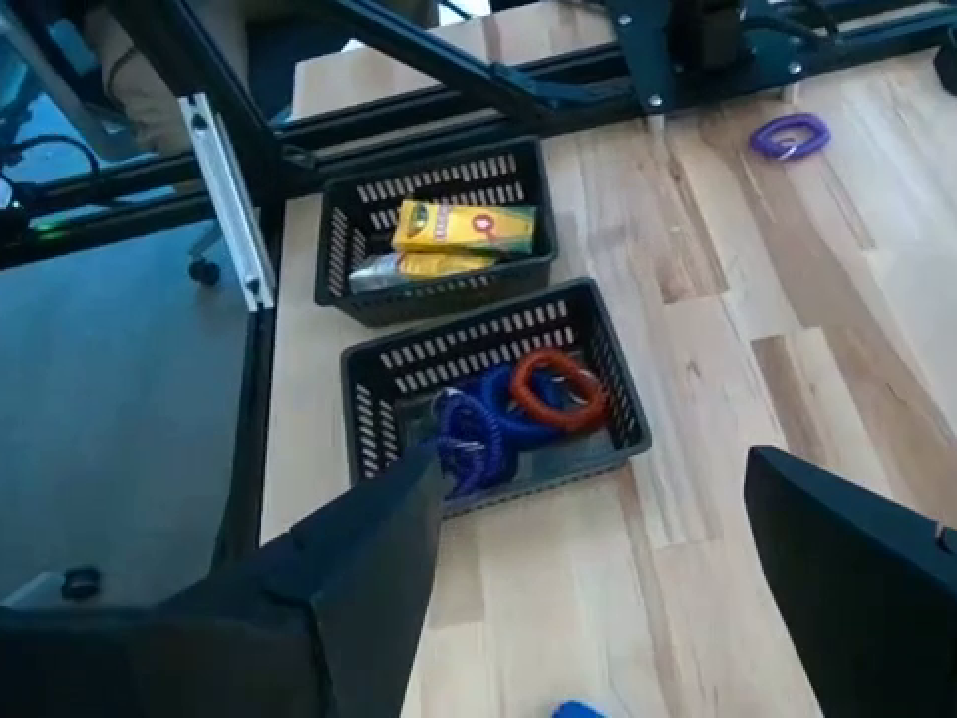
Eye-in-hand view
- Which is farther from the spot the photo was taken from, the yellow oblong packet at pixel 441,228 or the orange coil at pixel 583,419?
- The yellow oblong packet
- What is the maximum extent of the orange coil at pixel 583,419?
- 6.1cm
- width check, the orange coil at pixel 583,419 vs 1.8cm: is it wider
Answer yes or no.
- Yes
